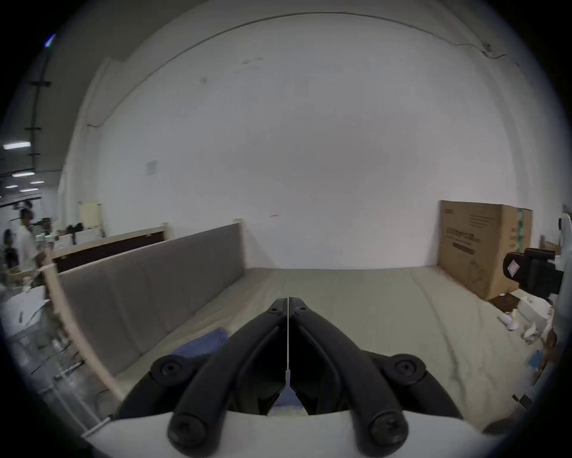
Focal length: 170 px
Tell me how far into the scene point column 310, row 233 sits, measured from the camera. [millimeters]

Around 1165 mm.

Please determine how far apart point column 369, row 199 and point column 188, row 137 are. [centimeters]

The distance is about 161.4 cm.

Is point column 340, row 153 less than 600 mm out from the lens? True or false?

false

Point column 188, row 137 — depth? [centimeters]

Approximately 124.6 cm.

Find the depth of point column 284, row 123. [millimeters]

The depth is 1070 mm.

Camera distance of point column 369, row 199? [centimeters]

It's 104.1 cm away.

